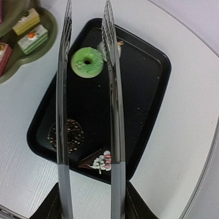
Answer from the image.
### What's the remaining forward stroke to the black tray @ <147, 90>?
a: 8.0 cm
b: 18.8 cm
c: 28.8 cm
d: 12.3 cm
c

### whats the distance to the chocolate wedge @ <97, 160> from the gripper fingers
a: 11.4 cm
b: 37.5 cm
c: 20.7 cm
c

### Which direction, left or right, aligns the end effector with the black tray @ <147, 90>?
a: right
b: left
a

